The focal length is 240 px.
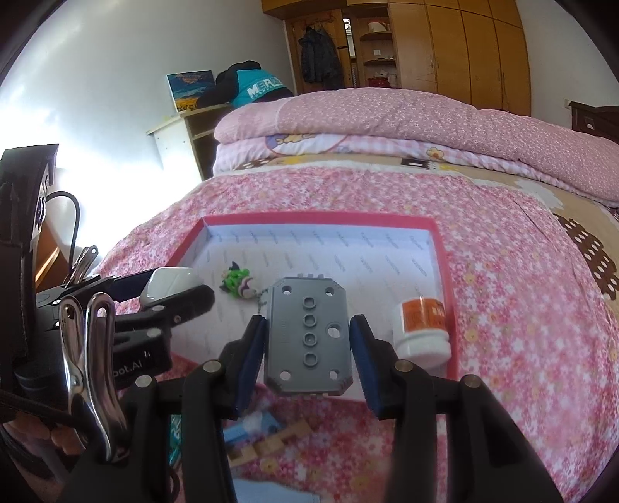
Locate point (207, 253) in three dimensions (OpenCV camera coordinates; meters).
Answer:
(-0.129, -0.008, 0.284)

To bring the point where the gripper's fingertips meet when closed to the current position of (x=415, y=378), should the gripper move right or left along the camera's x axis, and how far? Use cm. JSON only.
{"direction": "right", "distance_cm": 3.5}

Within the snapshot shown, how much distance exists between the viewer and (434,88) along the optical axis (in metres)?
1.763

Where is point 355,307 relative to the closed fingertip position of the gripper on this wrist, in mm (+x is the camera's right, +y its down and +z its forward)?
(38, 4, 71)

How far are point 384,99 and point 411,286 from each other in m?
0.633

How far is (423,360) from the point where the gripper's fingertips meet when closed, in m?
0.077

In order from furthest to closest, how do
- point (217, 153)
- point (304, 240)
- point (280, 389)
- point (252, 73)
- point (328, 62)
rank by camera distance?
point (328, 62) > point (252, 73) > point (217, 153) > point (304, 240) > point (280, 389)

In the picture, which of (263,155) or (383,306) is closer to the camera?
(383,306)

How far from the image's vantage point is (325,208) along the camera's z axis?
360 millimetres

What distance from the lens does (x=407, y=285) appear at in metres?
0.205

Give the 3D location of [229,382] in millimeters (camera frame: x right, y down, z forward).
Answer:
(-28, 42, 72)

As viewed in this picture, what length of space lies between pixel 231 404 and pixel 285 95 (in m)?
1.703

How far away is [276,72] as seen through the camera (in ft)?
7.628

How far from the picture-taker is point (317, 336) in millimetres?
113

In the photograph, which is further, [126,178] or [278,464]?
[126,178]

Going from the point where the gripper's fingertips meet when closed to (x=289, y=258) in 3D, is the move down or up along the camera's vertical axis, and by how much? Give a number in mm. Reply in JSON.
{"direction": "up", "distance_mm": 38}

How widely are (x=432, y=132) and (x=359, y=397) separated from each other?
64.7 centimetres

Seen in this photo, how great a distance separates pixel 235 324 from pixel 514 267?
1.040 feet

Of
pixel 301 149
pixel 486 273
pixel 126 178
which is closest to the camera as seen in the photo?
pixel 486 273

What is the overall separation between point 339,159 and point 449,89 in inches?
91.14

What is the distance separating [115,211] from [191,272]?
4.786ft

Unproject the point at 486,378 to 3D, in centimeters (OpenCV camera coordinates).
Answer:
(13.9, 9.3, 13.2)

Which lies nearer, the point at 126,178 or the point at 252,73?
the point at 126,178

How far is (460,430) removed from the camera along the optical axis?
49mm

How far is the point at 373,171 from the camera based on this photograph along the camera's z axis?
462 mm

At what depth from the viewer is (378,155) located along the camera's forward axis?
614mm

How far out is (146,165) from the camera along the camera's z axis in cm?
120.1
